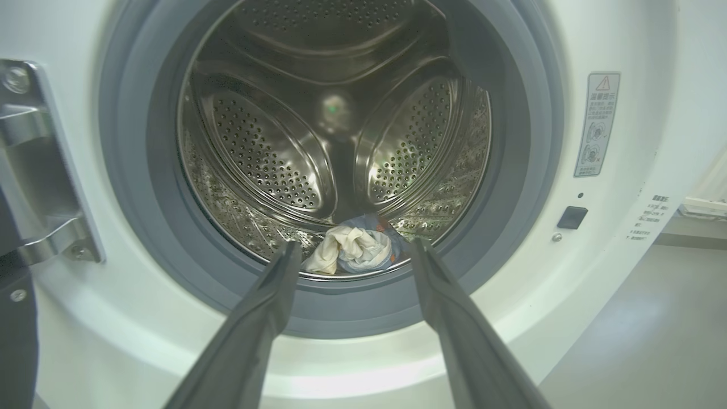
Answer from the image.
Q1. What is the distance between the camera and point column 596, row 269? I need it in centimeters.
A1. Depth: 25.4 cm.

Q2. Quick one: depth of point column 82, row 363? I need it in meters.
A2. 0.221 m.

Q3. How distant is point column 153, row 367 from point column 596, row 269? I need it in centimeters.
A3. Roughly 41.3 cm.

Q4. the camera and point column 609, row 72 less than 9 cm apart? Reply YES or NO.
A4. NO

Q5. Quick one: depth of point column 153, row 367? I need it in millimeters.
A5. 236 mm or so.

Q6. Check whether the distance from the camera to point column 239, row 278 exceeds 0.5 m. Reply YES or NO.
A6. NO

